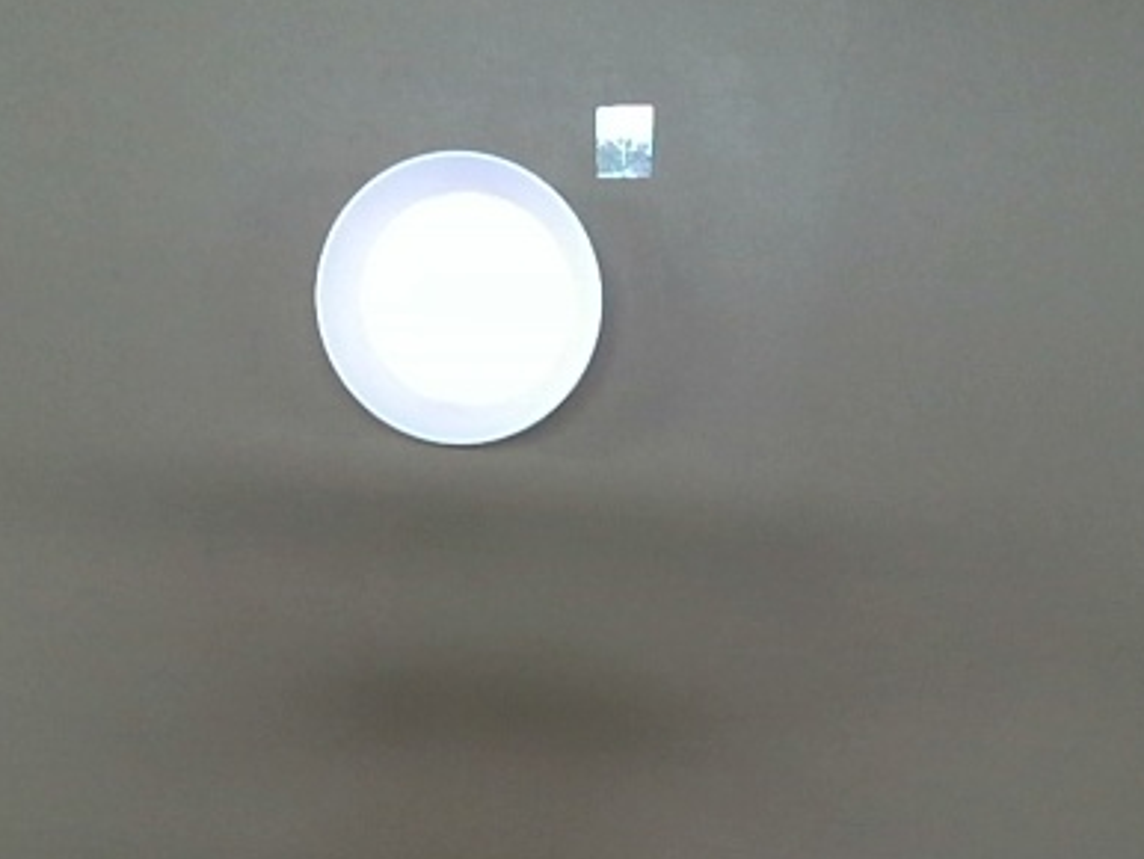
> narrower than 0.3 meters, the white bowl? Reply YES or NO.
YES.
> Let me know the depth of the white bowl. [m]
0.513
